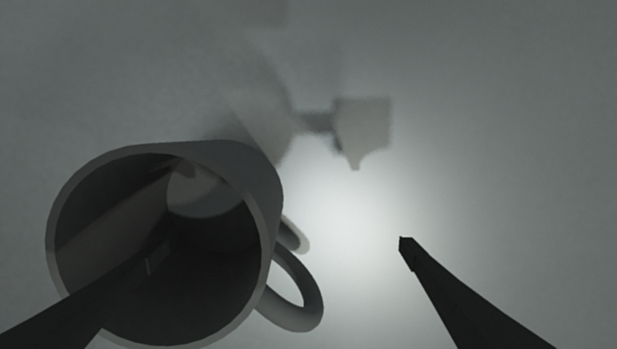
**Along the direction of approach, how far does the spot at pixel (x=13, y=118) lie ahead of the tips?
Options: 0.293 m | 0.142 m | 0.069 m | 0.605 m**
0.069 m

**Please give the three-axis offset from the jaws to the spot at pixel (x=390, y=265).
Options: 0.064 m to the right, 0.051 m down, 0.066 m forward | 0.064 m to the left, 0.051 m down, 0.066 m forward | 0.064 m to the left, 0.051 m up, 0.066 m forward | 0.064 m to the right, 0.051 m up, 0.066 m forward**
0.064 m to the right, 0.051 m down, 0.066 m forward

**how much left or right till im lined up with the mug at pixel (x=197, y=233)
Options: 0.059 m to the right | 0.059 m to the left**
0.059 m to the left

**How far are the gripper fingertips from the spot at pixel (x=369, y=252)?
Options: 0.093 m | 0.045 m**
0.093 m

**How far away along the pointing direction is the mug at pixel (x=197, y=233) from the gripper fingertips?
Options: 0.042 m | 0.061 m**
0.061 m

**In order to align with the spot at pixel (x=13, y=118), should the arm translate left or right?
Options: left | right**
left

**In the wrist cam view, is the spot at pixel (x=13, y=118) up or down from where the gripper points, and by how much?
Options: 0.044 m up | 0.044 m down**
0.044 m up

